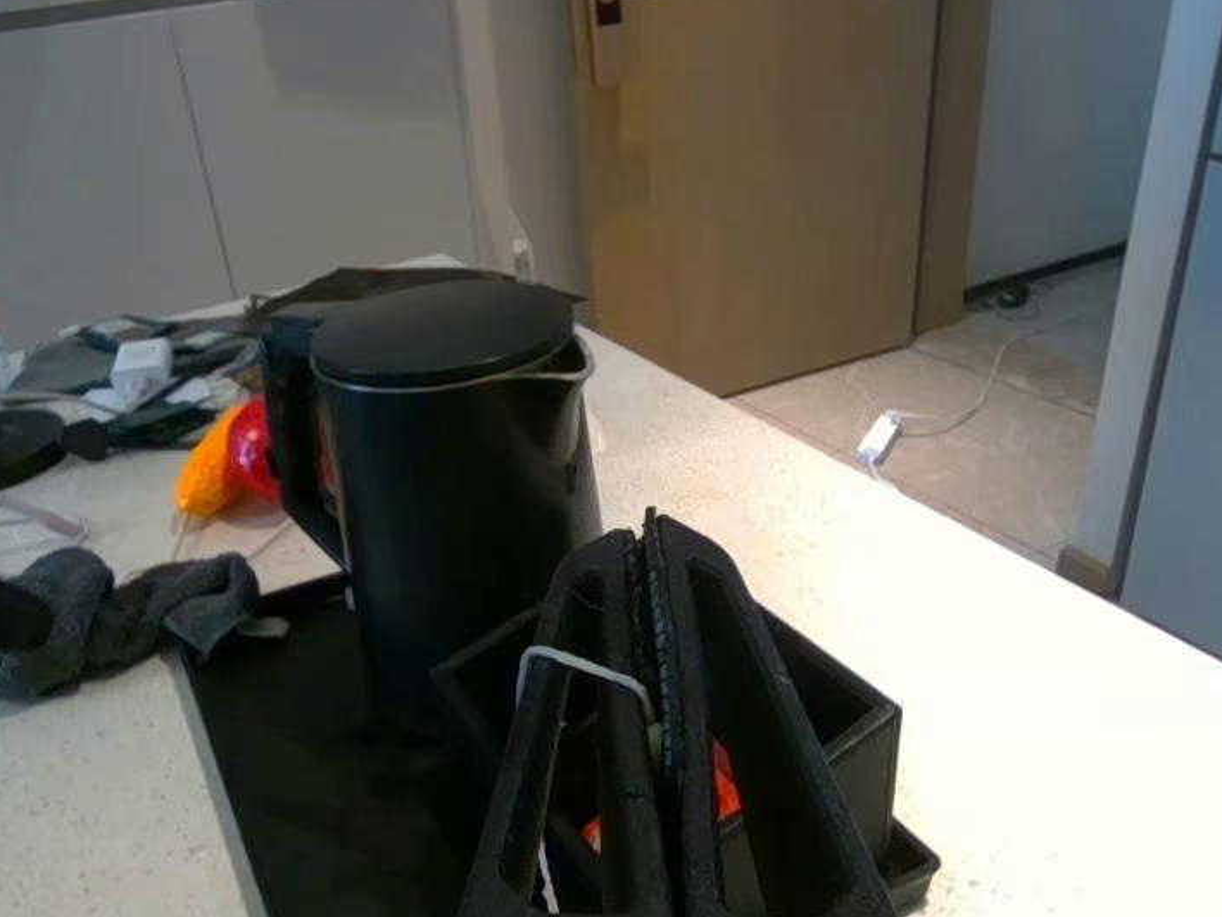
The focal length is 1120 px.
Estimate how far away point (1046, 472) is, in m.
2.23
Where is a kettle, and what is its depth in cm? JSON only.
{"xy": [420, 379], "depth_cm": 44.9}
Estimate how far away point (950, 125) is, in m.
2.56
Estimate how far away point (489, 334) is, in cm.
47.4
